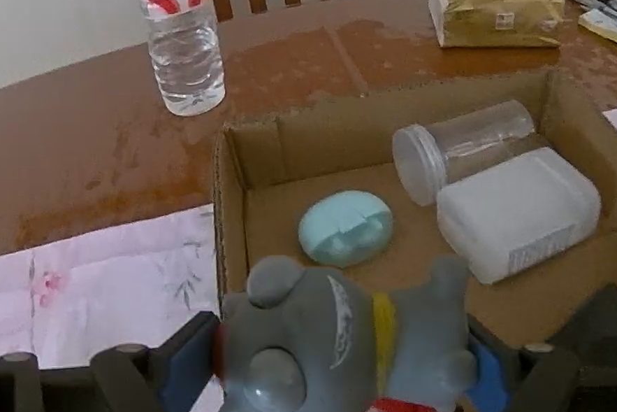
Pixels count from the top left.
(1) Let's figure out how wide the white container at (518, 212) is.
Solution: approx. 64mm
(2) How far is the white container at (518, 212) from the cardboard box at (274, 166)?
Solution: approx. 169mm
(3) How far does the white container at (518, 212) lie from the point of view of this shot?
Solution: approx. 282mm
